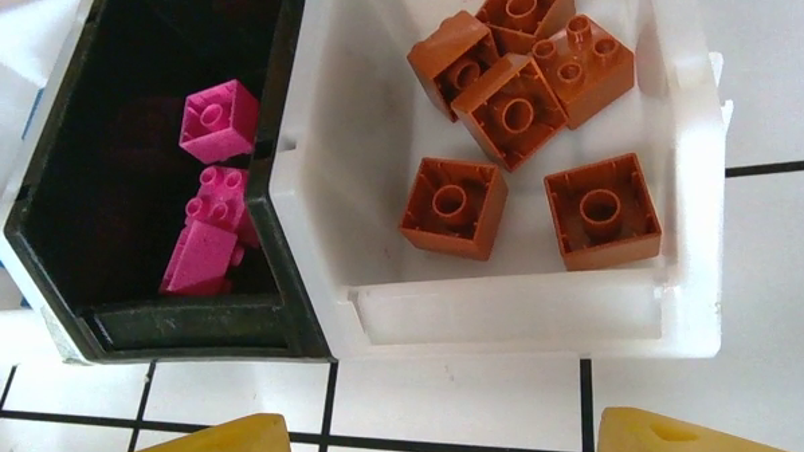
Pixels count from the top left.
Query: To close the gap between the orange-brown brick at (x=588, y=70) and the pink brick at (x=219, y=205) by moving only the pink brick at (x=219, y=205), which way should the arm slide it in the image, left or right?
Result: Right.
Query: Relative to the gripper in the camera image, which side does the pink brick at (x=219, y=205) occupy, right or left?
Result: Left.
